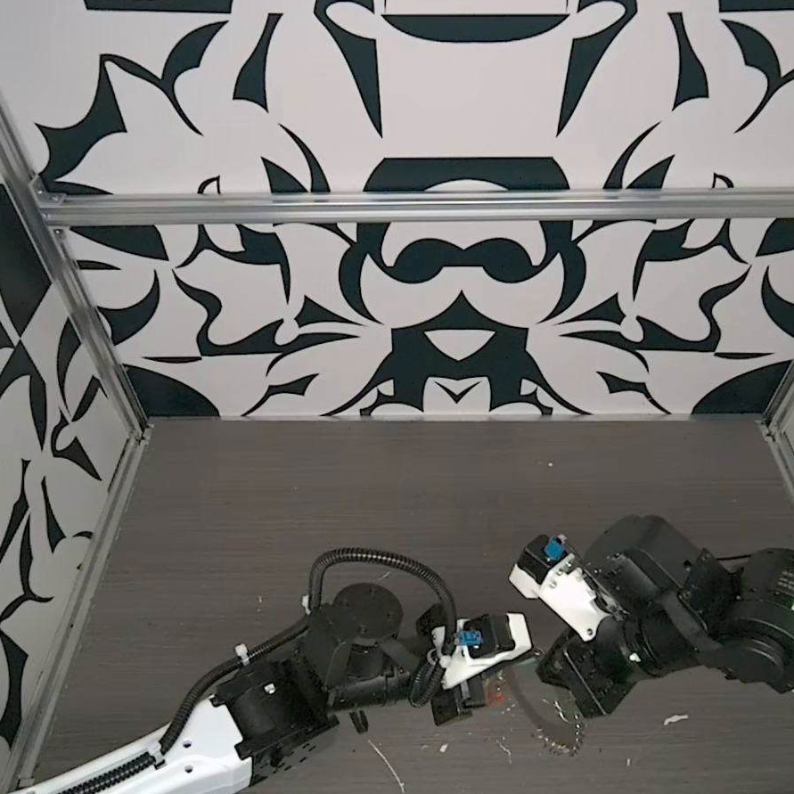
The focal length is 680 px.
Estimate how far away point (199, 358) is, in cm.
116.6
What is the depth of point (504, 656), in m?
0.549
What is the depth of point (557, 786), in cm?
84.0
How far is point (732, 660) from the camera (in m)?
0.435
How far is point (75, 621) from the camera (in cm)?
103.6
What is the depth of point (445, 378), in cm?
120.6
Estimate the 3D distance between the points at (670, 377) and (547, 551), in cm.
75.7
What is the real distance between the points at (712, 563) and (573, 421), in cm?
79.6
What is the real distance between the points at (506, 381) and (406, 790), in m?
0.708
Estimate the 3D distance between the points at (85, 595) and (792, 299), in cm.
121.6
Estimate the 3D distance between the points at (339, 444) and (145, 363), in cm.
36.0
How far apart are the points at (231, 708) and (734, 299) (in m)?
0.983
